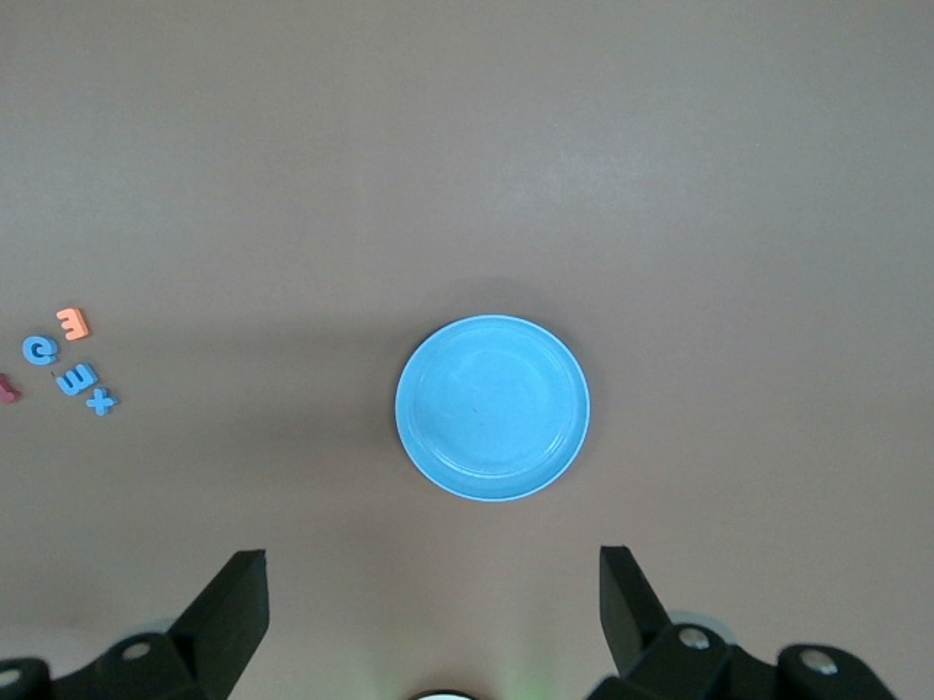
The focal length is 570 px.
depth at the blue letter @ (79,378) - 599 mm
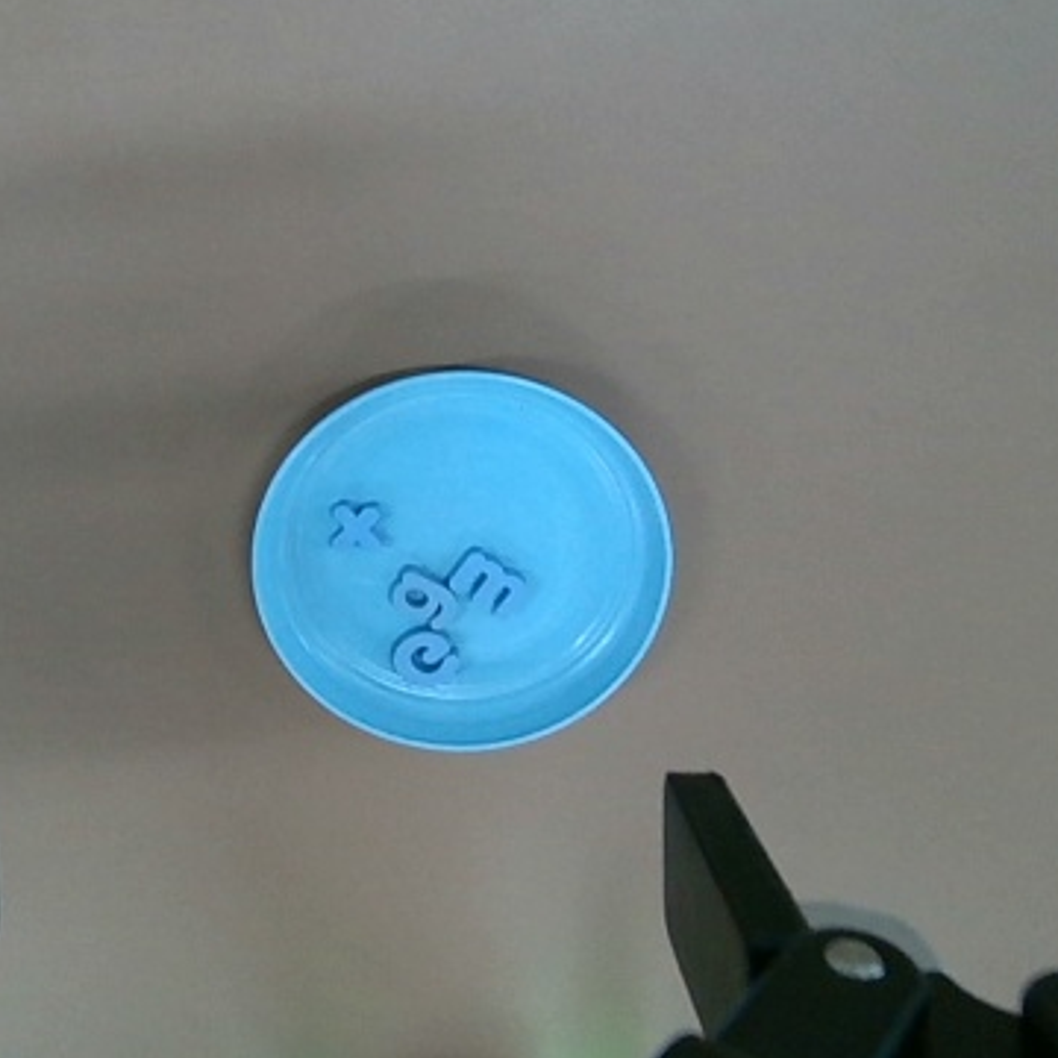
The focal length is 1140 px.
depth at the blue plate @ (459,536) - 553 mm
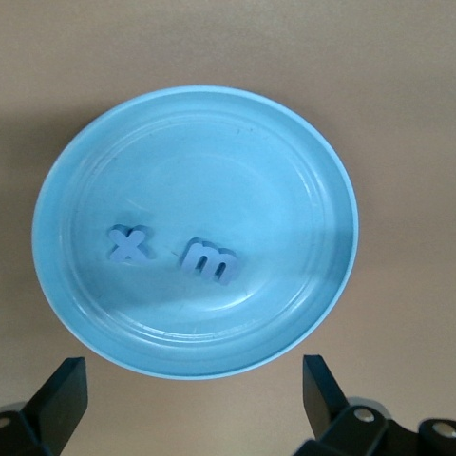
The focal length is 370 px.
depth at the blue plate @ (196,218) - 238 mm
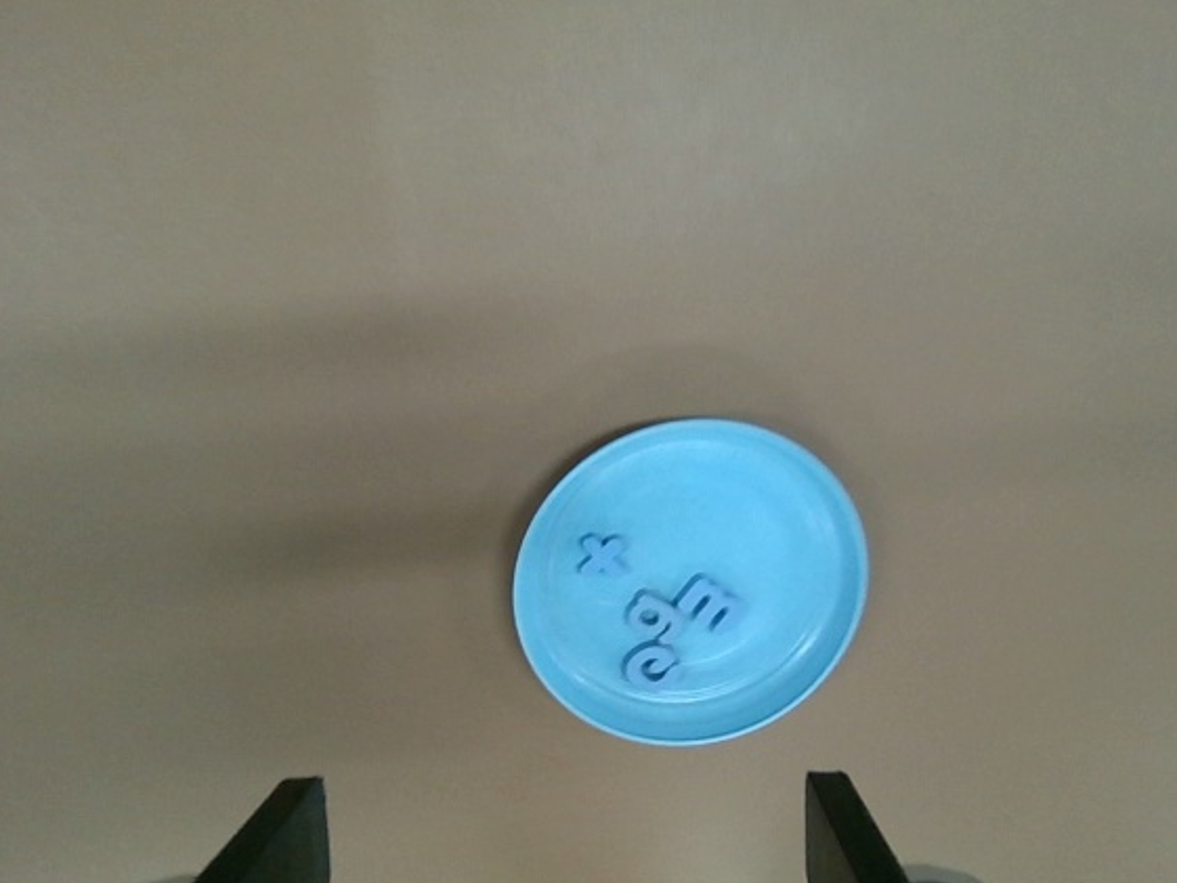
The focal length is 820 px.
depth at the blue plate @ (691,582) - 467 mm
